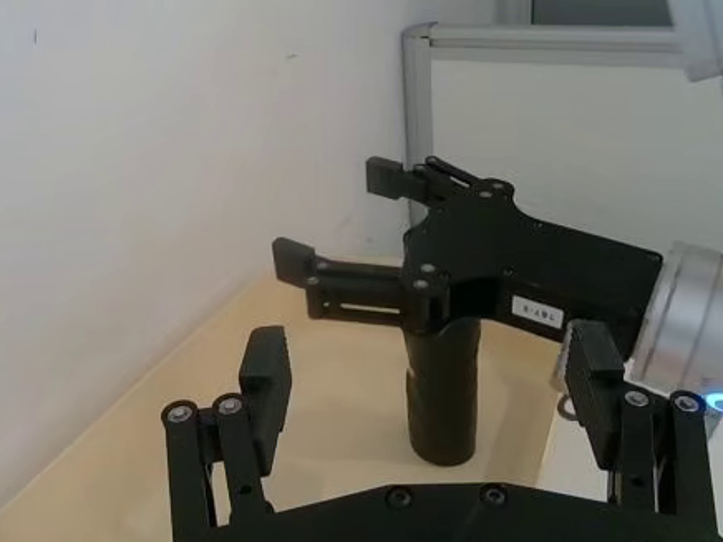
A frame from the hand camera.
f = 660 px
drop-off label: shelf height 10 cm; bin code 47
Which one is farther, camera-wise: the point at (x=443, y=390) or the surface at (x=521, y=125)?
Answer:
The surface at (x=521, y=125)
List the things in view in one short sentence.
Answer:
Two black grippers, part of a silvery robot arm, a dark cylinder, a light wood-coloured surface, a white wall and a grey-framed panel are in view.
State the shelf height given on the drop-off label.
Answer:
10 cm
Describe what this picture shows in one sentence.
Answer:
A wrist-camera view past two black gripper fingers shows another black two-fingered gripper on a silvery arm, with a dark cylindrical object standing on a light wood-coloured surface beside a white wall.
